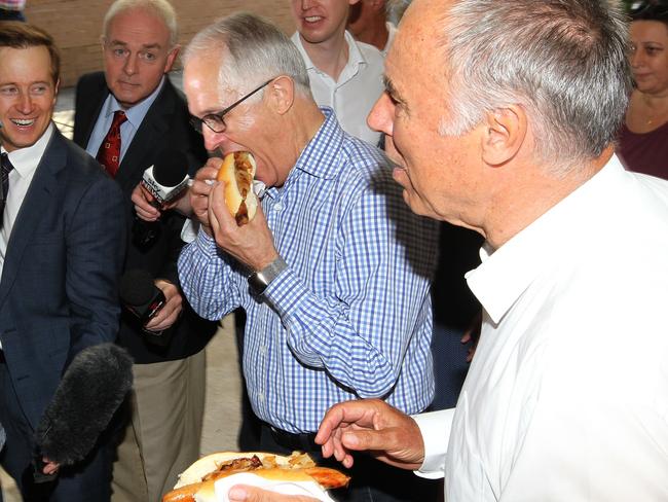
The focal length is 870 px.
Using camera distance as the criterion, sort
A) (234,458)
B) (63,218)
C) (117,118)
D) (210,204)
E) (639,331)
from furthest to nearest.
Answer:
1. (117,118)
2. (63,218)
3. (210,204)
4. (234,458)
5. (639,331)

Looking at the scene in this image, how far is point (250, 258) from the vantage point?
7.40 ft

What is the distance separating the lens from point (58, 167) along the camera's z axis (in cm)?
296

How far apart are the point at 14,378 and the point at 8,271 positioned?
363 millimetres

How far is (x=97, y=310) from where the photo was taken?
2928 mm

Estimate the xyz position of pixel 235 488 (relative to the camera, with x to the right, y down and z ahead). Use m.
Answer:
(-0.18, 0.44, 1.61)

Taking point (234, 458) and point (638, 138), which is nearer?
point (234, 458)

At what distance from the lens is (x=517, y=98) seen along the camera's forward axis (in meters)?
1.46

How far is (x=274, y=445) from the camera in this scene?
2.57 metres

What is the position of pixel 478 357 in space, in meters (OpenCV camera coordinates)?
(0.28, 0.20, 1.66)

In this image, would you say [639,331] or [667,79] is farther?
[667,79]

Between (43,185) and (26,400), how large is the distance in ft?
2.40

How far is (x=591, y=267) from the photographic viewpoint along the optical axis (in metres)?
1.40

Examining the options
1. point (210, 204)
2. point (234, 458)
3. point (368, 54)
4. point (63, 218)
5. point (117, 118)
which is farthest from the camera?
point (368, 54)

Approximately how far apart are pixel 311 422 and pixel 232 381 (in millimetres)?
2639

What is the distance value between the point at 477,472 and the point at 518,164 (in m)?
0.54

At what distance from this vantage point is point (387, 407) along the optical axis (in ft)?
6.36

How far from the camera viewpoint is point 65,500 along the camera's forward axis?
121 inches

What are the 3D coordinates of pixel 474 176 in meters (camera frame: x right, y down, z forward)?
(0.25, -0.13, 1.55)

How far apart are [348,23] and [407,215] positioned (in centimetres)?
287

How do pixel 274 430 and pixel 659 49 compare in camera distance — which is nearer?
pixel 274 430

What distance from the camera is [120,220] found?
2.98 metres

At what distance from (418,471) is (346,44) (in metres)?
2.68
